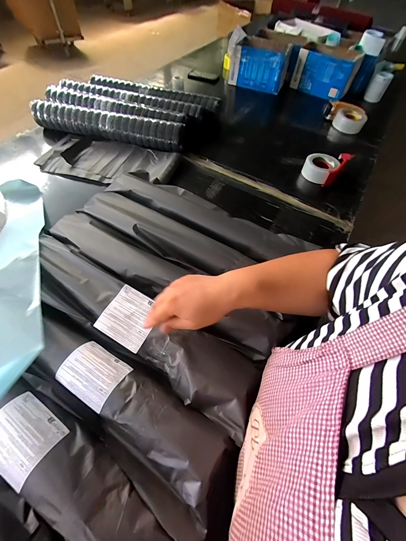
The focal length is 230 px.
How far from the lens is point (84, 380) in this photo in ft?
1.253

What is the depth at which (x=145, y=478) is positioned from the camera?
0.340m

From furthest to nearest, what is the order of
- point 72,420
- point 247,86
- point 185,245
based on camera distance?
point 247,86, point 185,245, point 72,420

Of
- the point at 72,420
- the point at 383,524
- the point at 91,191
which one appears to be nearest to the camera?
the point at 383,524

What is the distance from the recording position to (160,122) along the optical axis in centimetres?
85.3

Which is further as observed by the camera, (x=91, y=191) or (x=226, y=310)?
(x=91, y=191)

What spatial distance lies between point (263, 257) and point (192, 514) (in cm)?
45.8

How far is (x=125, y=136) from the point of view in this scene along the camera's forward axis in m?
0.866

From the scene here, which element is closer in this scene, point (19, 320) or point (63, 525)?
point (63, 525)

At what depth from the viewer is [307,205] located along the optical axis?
760mm

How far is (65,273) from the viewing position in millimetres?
484

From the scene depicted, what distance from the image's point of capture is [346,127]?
41.61 inches

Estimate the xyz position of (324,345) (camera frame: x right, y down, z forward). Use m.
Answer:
(0.135, 0.084, 0.259)

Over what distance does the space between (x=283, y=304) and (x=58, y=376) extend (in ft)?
1.287

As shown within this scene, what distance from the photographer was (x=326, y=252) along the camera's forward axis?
0.381 m

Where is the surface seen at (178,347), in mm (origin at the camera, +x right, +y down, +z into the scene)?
(-44, 138, 415)

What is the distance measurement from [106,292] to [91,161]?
590mm

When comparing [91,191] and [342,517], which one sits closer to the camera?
[342,517]

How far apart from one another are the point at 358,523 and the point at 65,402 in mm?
412

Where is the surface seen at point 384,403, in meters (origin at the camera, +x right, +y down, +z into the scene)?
(0.144, 0.105, 0.184)

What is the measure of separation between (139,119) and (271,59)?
0.871 meters

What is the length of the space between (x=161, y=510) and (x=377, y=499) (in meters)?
0.291

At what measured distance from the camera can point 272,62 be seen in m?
1.198
